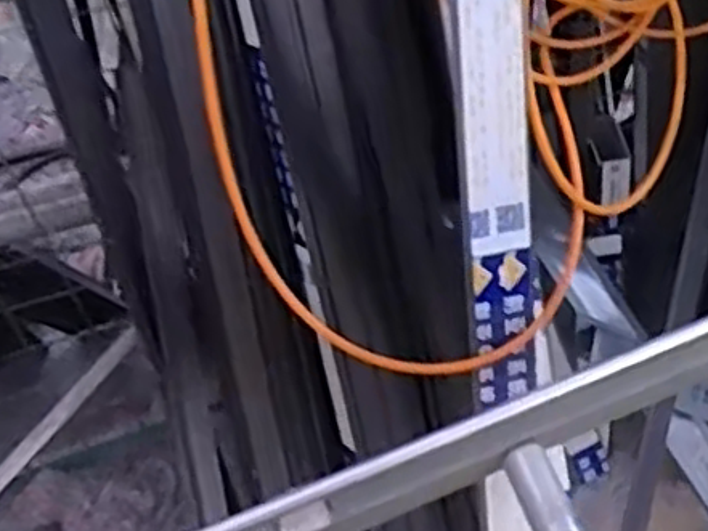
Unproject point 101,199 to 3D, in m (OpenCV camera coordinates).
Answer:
(-0.307, -0.087, 1.277)

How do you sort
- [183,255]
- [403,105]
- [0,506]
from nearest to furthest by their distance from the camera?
[403,105] → [183,255] → [0,506]

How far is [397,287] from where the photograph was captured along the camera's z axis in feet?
4.124

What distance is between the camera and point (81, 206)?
53.08 inches

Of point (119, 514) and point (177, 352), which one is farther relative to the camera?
point (119, 514)

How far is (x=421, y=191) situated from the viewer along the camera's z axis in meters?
1.233

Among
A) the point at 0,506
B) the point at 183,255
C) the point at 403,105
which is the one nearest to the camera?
the point at 403,105

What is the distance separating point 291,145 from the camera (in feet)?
3.672

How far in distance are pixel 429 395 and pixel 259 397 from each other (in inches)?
9.39

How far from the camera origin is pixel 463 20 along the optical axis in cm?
79.5

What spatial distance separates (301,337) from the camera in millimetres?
1242

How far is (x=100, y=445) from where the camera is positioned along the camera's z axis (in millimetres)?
1707

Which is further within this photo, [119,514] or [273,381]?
[119,514]

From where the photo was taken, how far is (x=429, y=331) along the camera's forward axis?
1.284 m

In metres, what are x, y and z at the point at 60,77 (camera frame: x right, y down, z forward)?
(-0.314, -0.208, 1.103)

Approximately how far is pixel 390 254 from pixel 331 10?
324 millimetres

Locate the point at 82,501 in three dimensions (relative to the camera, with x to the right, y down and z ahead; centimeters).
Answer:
(-41.0, 35.9, 167.2)

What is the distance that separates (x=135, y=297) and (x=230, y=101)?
0.417 meters

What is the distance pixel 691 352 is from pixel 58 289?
3.027 feet

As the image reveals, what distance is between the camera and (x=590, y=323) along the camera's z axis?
1.296 m

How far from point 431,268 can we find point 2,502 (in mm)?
776

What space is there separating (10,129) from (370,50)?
5.082ft
